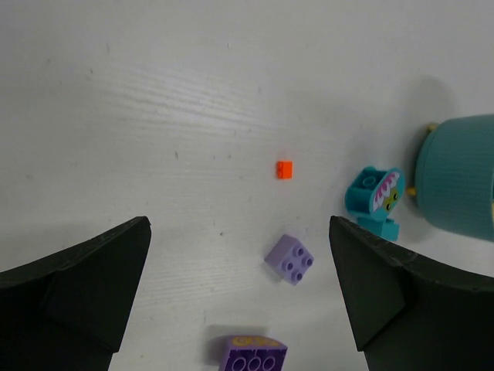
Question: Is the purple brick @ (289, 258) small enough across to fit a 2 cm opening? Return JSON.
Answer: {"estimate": false}

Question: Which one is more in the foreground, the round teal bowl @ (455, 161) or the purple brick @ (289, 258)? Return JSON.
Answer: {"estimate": "purple brick"}

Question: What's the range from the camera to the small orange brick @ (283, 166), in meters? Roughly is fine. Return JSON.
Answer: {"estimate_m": 0.26}

